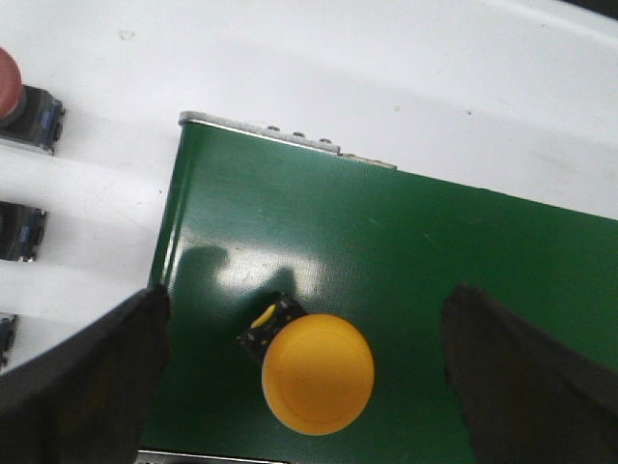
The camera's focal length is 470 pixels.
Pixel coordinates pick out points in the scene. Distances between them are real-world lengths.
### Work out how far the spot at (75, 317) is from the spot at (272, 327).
Estimated: 13.2 centimeters.

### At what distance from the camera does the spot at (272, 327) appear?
21.3 centimeters, roughly.

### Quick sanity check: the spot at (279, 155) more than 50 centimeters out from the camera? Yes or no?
no

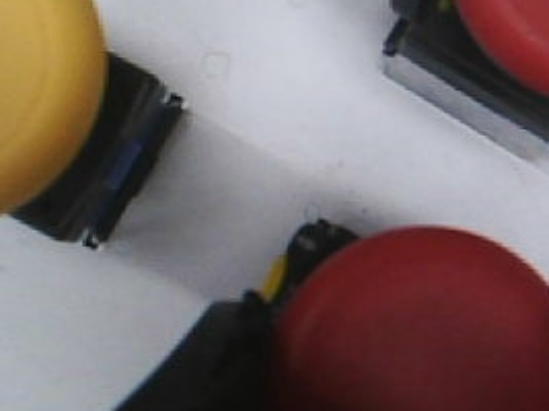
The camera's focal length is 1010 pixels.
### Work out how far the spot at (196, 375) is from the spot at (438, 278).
Estimated: 3.1 centimeters.

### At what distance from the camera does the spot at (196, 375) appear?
10.4 centimeters, roughly.

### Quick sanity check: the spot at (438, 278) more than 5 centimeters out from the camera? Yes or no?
yes

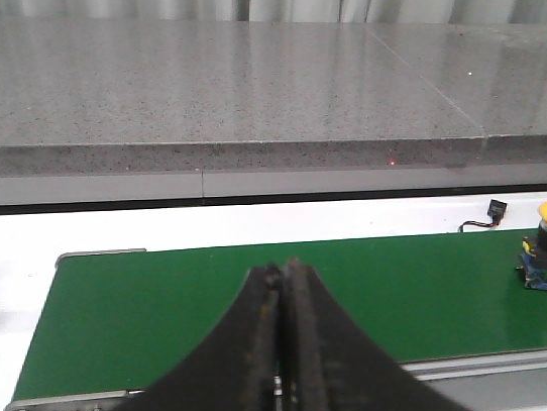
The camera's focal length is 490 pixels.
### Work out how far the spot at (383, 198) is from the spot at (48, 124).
Estimated: 44.7 centimeters.

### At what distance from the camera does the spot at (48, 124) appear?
62.0 centimeters, roughly.

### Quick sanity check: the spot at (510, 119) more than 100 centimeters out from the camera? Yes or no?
no

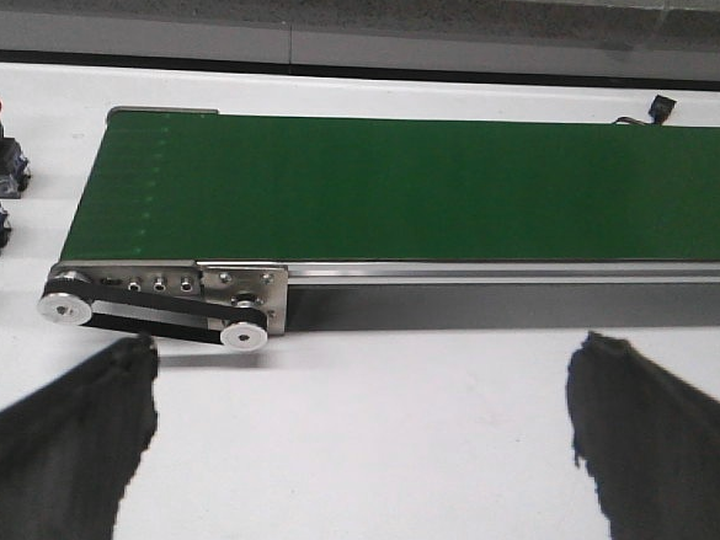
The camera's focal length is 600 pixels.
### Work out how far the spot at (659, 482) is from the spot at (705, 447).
Estimated: 1.2 centimeters.

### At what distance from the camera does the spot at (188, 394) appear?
37.3 centimeters, roughly.

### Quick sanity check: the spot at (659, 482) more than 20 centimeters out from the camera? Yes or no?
no

